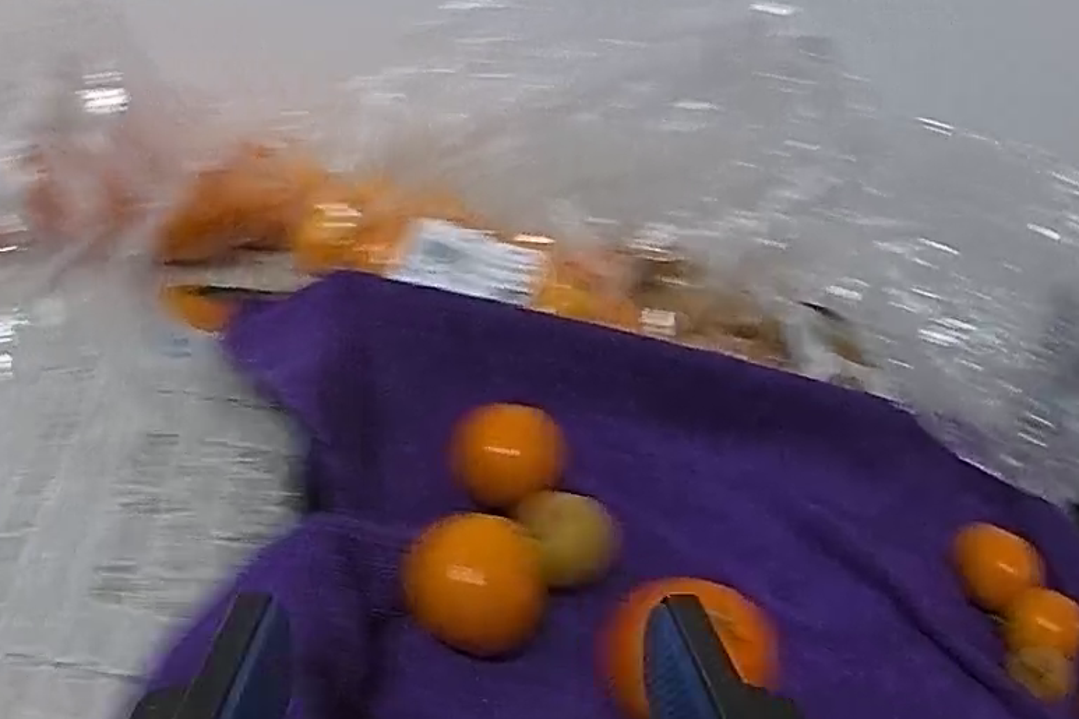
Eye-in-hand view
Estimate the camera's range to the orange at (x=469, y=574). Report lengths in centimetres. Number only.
20.0
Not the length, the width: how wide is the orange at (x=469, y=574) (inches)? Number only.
1.3
